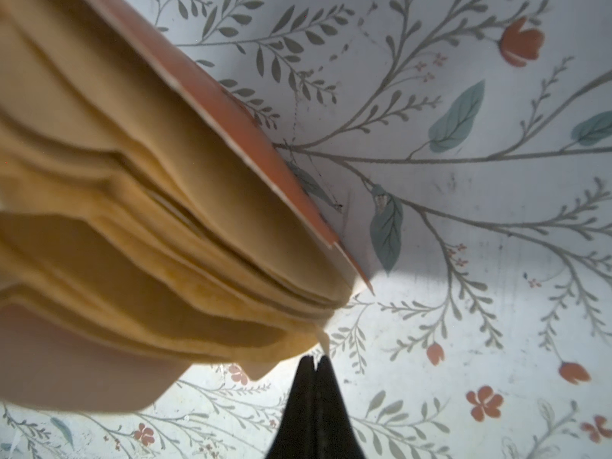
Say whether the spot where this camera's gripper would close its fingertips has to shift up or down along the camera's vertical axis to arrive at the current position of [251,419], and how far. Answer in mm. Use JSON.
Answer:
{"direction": "down", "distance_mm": 58}

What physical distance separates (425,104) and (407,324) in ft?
0.32

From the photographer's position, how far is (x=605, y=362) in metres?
0.11

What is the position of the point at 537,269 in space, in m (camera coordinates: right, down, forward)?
(0.101, 0.016, 0.109)

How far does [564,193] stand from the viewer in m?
0.10

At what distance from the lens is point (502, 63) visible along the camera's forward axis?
10.1 cm

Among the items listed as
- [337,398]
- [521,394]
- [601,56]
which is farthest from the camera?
[521,394]

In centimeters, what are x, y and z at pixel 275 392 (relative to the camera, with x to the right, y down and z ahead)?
(-1.7, 8.7, 15.1)

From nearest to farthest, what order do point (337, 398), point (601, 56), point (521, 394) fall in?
point (337, 398) < point (601, 56) < point (521, 394)

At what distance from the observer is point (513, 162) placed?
10.5 cm

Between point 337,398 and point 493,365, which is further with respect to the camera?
point 493,365

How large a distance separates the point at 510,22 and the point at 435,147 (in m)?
0.05

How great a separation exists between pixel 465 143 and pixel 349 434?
0.11 meters

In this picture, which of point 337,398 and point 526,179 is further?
point 526,179

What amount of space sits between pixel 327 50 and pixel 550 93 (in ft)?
0.31

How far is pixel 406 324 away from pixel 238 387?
0.342 feet

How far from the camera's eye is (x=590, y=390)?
0.360 feet

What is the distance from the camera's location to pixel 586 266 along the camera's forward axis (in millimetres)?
104

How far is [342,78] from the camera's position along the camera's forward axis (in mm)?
118

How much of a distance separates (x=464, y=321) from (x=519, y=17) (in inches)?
4.82

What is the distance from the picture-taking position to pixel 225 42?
5.09 inches

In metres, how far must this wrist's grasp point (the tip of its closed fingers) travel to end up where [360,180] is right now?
0.08

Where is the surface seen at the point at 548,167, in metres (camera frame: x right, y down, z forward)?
(0.101, -0.024, 0.102)

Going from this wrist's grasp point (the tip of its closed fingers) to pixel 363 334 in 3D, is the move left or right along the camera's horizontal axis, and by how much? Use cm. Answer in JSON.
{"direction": "right", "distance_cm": 2.7}

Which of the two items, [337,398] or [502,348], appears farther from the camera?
[502,348]

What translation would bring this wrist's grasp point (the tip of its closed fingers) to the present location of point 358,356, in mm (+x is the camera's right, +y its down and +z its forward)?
(25, 14, 39)

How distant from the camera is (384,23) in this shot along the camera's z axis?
110 millimetres
